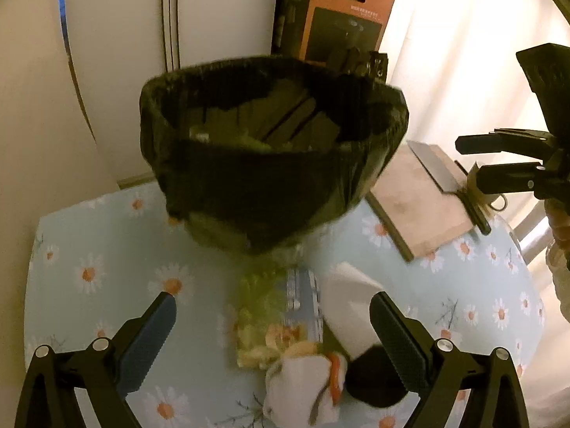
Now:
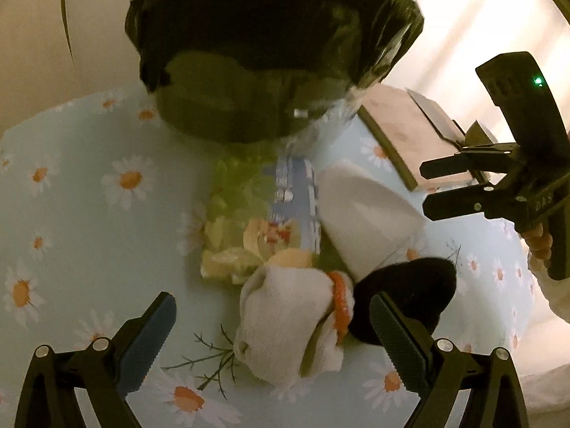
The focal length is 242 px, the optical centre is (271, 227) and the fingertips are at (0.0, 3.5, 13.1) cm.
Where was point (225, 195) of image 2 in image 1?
[249, 308]
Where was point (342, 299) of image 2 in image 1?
[335, 378]
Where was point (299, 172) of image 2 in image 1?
[304, 283]
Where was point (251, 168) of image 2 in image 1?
[268, 284]
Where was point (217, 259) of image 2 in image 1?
[248, 355]
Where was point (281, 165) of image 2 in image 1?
[290, 279]
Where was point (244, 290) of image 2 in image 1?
[268, 374]
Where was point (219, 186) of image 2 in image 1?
[244, 302]
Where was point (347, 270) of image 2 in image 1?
[343, 352]
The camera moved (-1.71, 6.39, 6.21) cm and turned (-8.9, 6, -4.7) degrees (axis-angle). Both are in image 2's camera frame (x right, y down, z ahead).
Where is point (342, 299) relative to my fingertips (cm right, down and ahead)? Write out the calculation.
Same point in image 1: (335, 378)
Lens distortion: too large to triangulate
Estimated depth ≈ 14.3 cm
Right of the camera ≈ 4.4 cm
Down from the camera ≈ 4.6 cm
Offset = (right, down, depth) - fingertips = (4.4, 4.6, 14.3) - (0.0, 3.5, 13.1) = (4.4, 1.1, 1.2) cm
Between the fingers? maybe
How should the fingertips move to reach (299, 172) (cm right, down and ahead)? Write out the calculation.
Same point in image 1: (304, 283)
Lens distortion: small
With the camera's turn undone = (304, 283) rotated by (8.9, -6, 4.7) degrees = (275, 246)
Shift in y = 246 - 172 = 74 px
Pixels from centre = 246 - 227 = 19 px
Depth = (focal length × move down - pixels from centre × move ahead) / shift = (242 × 6.39 - 19 × 6.21) / 74 = (1546.38 - 117.99) / 74 = 1428.39 / 74 = 19.3 cm
Right of the camera = (x - centre x) × depth / focal length = (299 - 271) × 19.3 / 242 = 2.2 cm
Down from the camera = (y - centre y) × depth / focal length = (172 - 227) × 19.3 / 242 = -4.4 cm
Offset = (right, down, depth) - fingertips = (2.2, -4.4, 19.3) - (0.0, 3.5, 13.1) = (2.2, -7.9, 6.2) cm
Between the fingers? no
